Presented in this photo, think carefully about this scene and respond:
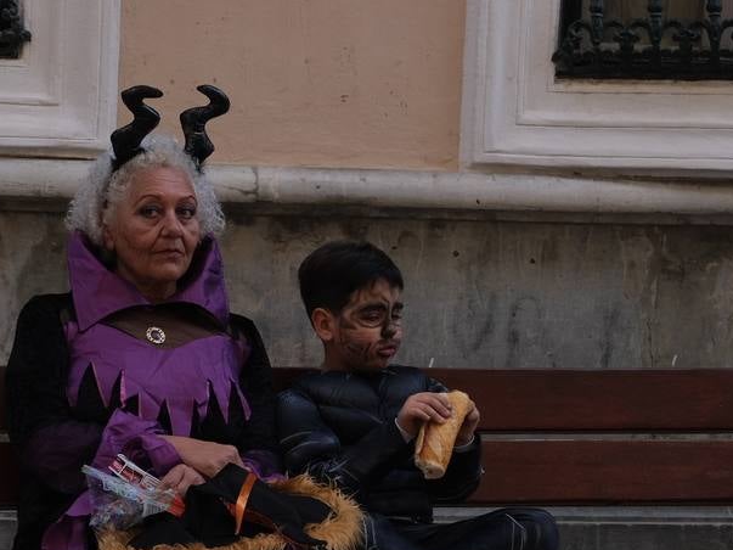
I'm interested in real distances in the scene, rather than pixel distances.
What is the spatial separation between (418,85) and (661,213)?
0.92 metres

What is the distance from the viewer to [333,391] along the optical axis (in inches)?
165

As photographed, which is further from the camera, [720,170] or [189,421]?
[720,170]

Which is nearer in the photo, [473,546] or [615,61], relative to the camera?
[473,546]

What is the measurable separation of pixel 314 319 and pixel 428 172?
7.31 feet

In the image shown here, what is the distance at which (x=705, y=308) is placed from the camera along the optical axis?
22.1 ft

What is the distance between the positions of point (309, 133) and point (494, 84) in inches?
24.8

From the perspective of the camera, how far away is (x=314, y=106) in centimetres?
642

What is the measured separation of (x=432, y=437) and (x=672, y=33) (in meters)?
3.19

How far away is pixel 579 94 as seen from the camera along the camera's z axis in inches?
259

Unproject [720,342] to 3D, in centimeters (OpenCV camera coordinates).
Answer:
(120, 23, 675)

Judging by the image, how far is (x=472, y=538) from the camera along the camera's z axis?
160 inches

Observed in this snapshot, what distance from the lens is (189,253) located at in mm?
4037

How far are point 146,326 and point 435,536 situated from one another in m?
0.75

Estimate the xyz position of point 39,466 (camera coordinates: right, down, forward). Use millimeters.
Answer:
(-642, 376, 3784)

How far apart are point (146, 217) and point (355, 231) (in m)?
2.51

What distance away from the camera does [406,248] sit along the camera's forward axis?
6518 mm

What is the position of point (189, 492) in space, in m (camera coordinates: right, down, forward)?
(-0.34, 0.42, 3.73)

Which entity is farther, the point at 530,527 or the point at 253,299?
the point at 253,299

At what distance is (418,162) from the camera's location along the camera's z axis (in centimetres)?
651

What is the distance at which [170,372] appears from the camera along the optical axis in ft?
13.0
